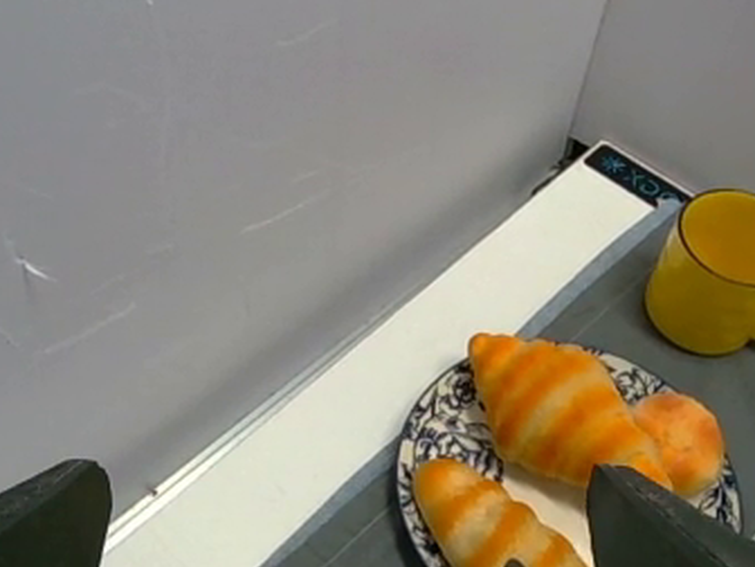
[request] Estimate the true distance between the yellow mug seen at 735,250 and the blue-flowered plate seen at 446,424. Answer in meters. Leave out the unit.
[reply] 0.232
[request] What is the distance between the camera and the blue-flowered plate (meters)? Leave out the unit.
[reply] 0.571
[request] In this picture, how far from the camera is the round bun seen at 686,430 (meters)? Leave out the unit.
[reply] 0.539
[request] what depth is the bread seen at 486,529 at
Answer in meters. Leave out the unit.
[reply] 0.498
